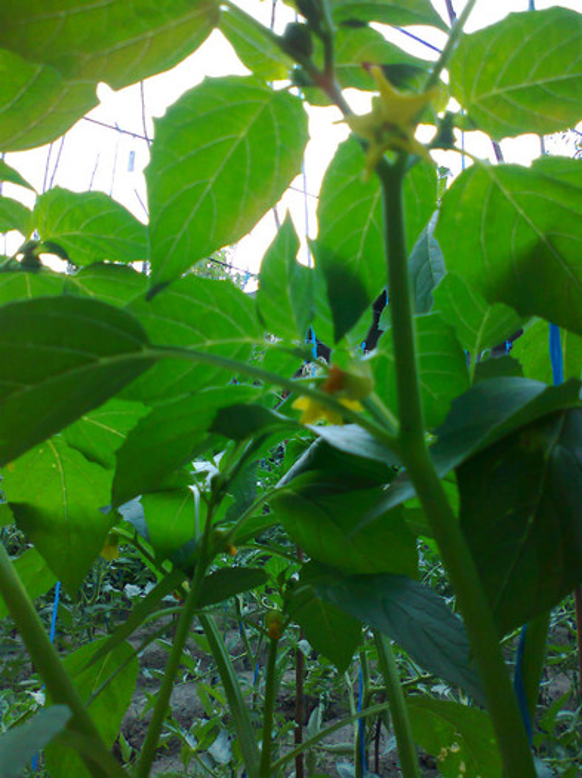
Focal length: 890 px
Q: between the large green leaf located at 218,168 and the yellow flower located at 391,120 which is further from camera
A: the large green leaf
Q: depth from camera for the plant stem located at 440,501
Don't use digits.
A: twenty-six centimetres
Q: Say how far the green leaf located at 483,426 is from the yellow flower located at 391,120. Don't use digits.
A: nine centimetres
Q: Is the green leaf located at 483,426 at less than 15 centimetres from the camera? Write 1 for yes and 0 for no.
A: 0
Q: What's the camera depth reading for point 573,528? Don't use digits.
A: twenty-seven centimetres
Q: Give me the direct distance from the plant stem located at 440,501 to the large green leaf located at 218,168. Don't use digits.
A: fourteen centimetres
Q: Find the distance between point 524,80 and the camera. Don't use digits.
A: thirty-one centimetres
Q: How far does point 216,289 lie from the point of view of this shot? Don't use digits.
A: thirty-two centimetres
